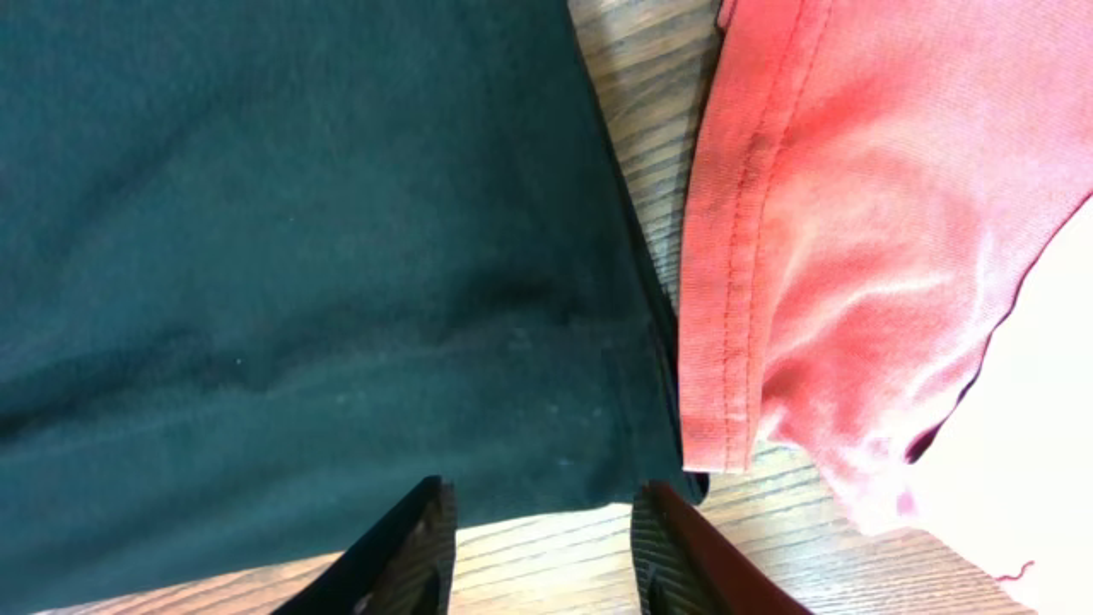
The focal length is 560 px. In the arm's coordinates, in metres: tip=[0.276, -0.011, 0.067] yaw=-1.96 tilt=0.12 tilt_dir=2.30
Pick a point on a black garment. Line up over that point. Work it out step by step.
Black garment: at (335, 308)
Spot straight below the gripper: (556, 295)
Gap right in the picture ≈ -0.067 m
Gap up in the picture ≈ -0.008 m
Picture right, in the arm's axes = (cos(yaw), sin(yaw)) = (cos(-1.96), sin(-1.96)) = (-0.379, -0.925)
Picture up, in the arm's axes = (-sin(yaw), cos(yaw)) = (0.925, -0.379)
Move = gap right × picture right + gap up × picture up = -0.067 × (-0.379, -0.925) + (-0.008) × (0.925, -0.379) = (0.018, 0.065) m
Target = tip + move = (0.276, -0.011) + (0.018, 0.065) = (0.294, 0.054) m
Length of the move = √(0.018² + 0.065²) = 0.067 m
Lined up before the move (within 0.02 m)? 0.067 ≥ 0.02, so no
